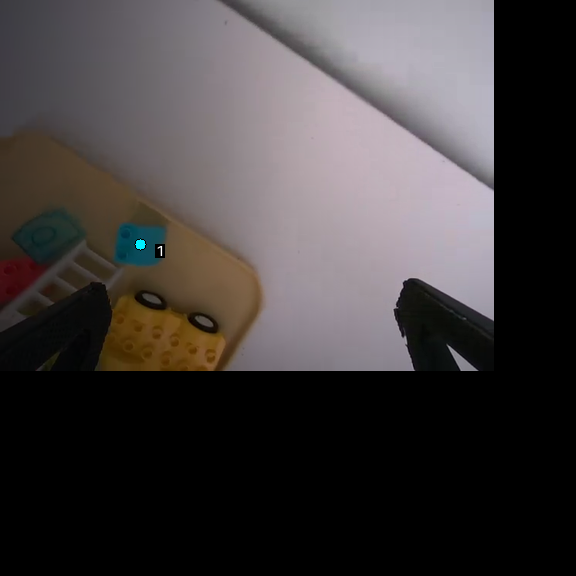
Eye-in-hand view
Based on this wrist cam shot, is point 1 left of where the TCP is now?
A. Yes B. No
A
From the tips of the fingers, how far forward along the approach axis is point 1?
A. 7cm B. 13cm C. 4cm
B
